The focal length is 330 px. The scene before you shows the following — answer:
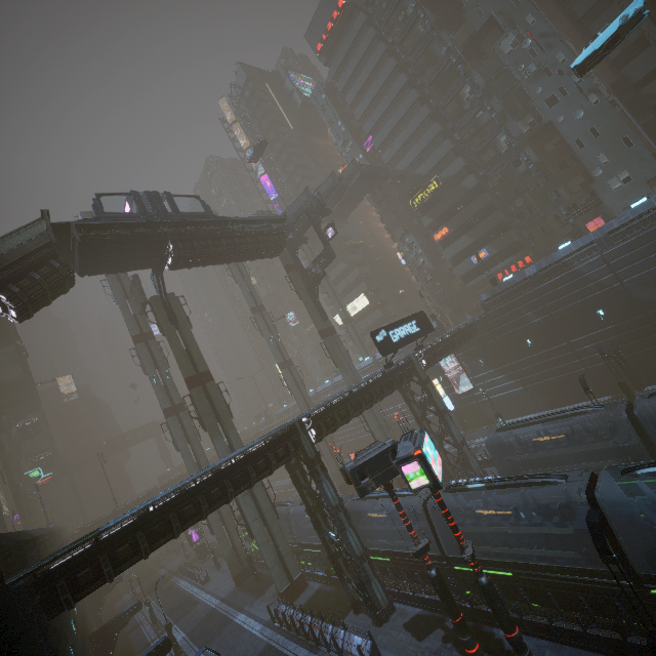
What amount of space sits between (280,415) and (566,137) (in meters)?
68.4

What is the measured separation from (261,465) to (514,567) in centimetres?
1285

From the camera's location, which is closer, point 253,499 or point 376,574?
point 376,574

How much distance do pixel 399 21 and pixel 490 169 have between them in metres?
26.2

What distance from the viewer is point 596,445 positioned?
57.4 ft

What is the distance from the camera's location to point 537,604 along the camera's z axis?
14891 mm

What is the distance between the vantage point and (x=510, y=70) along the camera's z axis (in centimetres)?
3991

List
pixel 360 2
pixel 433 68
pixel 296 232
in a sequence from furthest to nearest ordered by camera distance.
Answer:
pixel 360 2, pixel 433 68, pixel 296 232

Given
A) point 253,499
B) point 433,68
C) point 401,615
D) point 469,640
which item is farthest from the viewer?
point 433,68

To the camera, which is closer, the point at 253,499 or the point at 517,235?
the point at 253,499

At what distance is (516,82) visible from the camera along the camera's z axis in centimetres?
3972

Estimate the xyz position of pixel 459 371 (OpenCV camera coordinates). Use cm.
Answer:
(1649, 545, 4106)

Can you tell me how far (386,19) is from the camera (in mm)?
46750

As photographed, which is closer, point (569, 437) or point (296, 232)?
point (569, 437)

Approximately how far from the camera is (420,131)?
46.6 meters

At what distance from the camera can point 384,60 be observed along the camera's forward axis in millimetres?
47688

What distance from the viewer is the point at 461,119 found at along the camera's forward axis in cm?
4328

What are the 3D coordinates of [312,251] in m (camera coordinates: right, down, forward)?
(-2.87, -13.79, 59.25)

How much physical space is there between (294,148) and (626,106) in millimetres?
53948

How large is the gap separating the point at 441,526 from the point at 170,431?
1119 inches

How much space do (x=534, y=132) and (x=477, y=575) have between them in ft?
154

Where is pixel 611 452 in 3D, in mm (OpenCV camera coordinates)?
(16471, 7238, 19062)

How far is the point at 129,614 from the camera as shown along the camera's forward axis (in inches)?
1041
